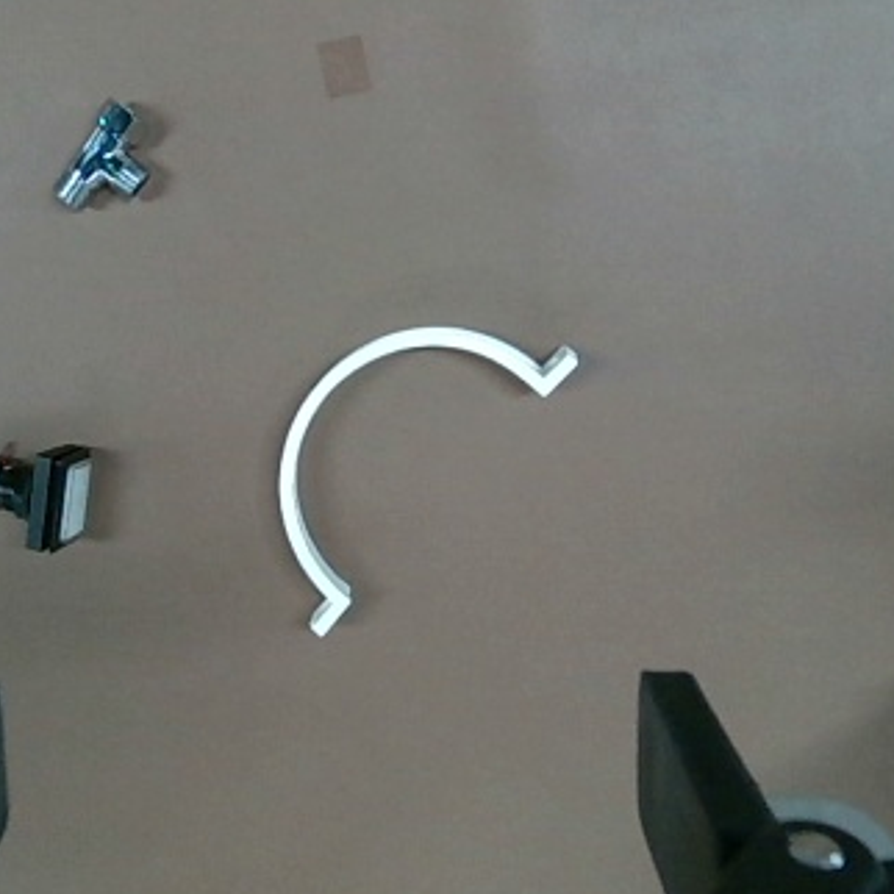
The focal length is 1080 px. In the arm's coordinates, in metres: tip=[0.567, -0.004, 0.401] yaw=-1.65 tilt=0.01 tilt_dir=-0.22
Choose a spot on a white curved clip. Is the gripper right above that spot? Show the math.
White curved clip: pixel (426, 337)
Where the gripper would land: (374, 356)
Offset right in the image ≈ 0.026 m
Offset up in the image ≈ 0.009 m
Image right, in the arm's axes = (cos(yaw), sin(yaw)) = (cos(-1.65), sin(-1.65)) = (-0.079, -0.997)
Image up, in the arm's axes = (-sin(yaw), cos(yaw)) = (0.997, -0.079)
Move = offset right * image right + offset up * image up = 0.026 * (-0.079, -0.997) + 0.009 * (0.997, -0.079) = (0.007, -0.027) m
New position = tip + move = (0.567, -0.004) + (0.007, -0.027) = (0.574, -0.031) m
Length of the move = sqrt(0.007^2 + (-0.027)^2) = 0.028 m
Lined up (within 0.02 m)? 0.028 >= 0.02, so no
